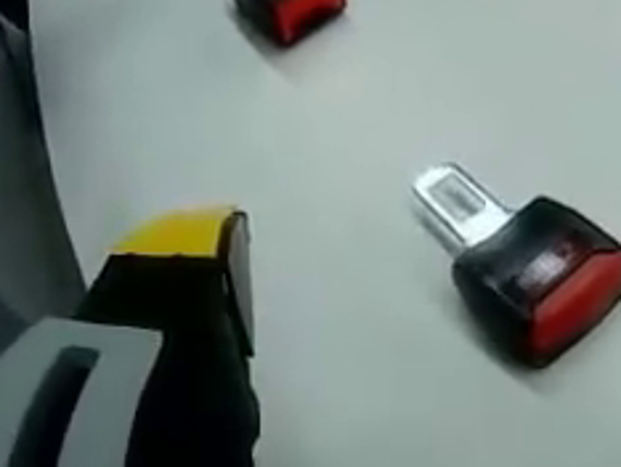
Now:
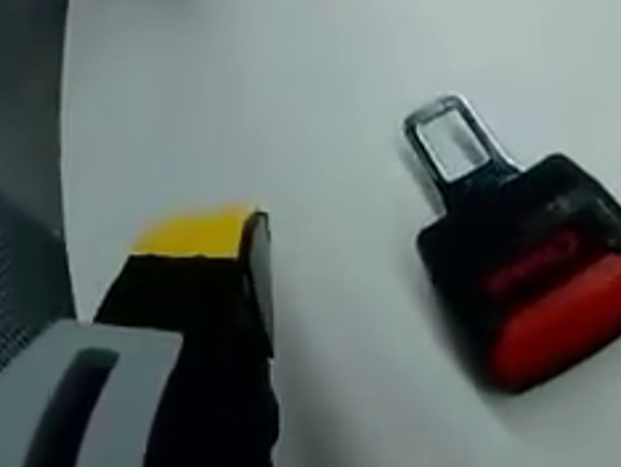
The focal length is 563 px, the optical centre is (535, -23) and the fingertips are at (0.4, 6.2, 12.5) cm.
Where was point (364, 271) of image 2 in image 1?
[406, 301]
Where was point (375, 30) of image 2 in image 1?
[361, 116]
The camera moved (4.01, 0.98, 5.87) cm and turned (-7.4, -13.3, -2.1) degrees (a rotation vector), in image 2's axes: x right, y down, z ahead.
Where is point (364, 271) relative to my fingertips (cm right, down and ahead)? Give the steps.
Match in image 1: (406, 301)
Lens distortion: large, but it has little effect on this depth
With the camera's turn undone = (406, 301) rotated by (7.4, 13.3, 2.1) degrees = (533, 201)
Parallax in x = 533 - 364 = 169 px
Pixels from centre = 533 - 535 = -2 px
Depth = (focal length × move right - pixels from centre × move ahead) / parallax = (563 × 4.01 - (-2) × 5.87) / 169 = (2257.63 - (-11.74)) / 169 = 2269.37 / 169 = 13.4 cm
Right of the camera ≈ -4.7 cm
Down from the camera ≈ 8.1 cm
Offset = (right, down, depth) - fingertips = (-4.7, 8.1, 13.4) - (0.4, 6.2, 12.5) = (-5.1, 1.9, 0.9) cm
Between the fingers? no
